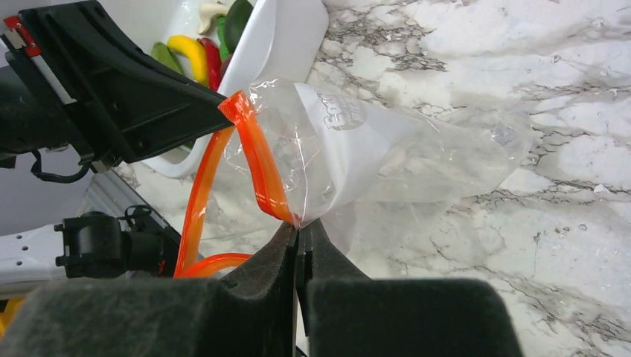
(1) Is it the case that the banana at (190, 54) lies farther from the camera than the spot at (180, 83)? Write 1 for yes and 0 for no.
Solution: 1
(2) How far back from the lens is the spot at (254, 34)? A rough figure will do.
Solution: 329 millimeters
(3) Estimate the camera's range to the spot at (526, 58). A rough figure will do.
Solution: 330 millimeters
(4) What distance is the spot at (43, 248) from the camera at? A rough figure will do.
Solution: 407 millimeters
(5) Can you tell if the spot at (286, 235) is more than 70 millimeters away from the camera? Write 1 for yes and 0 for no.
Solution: 1
